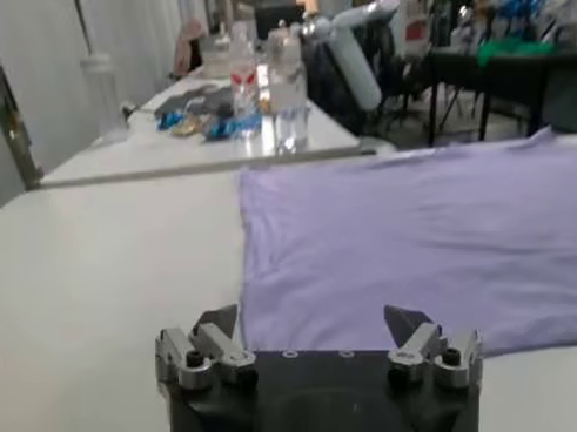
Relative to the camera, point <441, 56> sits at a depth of 279.5 cm.
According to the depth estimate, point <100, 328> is 31.5 cm from the camera.
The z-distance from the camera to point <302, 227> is 44.5 cm.
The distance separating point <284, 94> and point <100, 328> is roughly 52.2 cm.
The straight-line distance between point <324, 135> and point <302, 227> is 41.5 cm.
